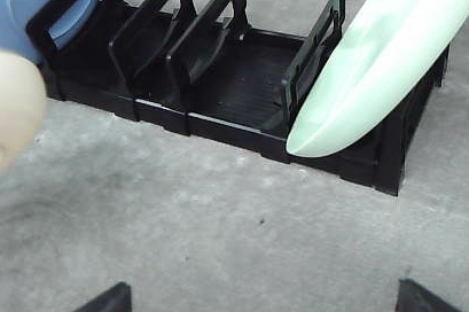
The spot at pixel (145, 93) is 0.018 m above the work surface.
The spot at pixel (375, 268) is 0.000 m above the work surface.
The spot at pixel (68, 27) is 0.042 m above the work surface.
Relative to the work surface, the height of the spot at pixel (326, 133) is 0.097 m.
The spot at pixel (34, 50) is 0.049 m above the work surface.
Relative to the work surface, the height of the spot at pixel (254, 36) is 0.015 m.
